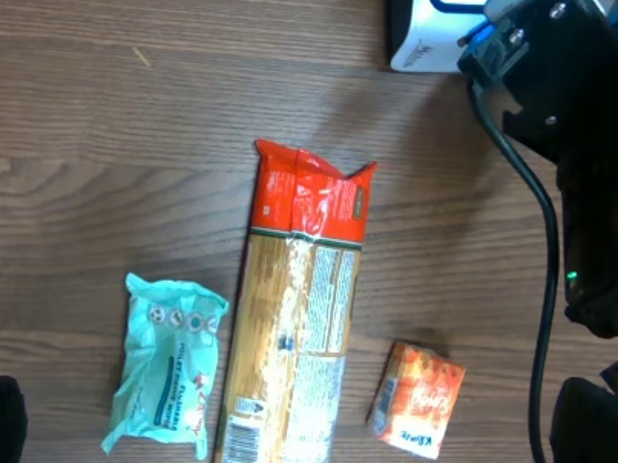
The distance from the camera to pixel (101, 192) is 35.8 centimeters.
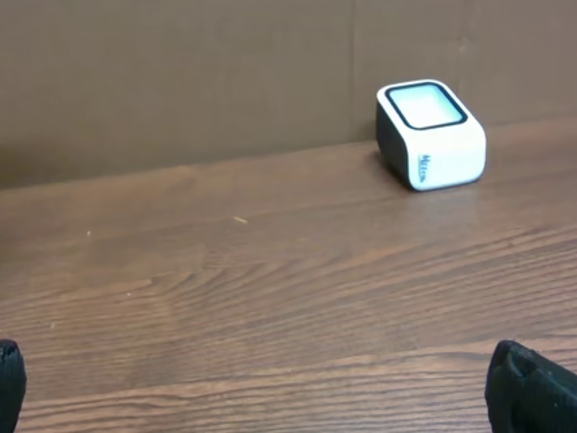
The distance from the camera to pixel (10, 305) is 37.3 centimeters.
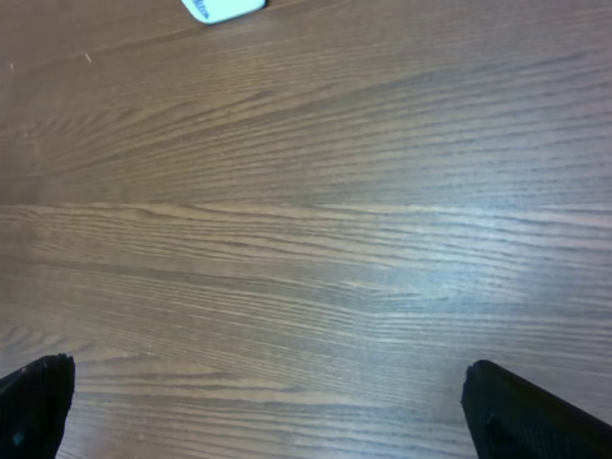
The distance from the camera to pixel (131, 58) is 50.6 centimeters.
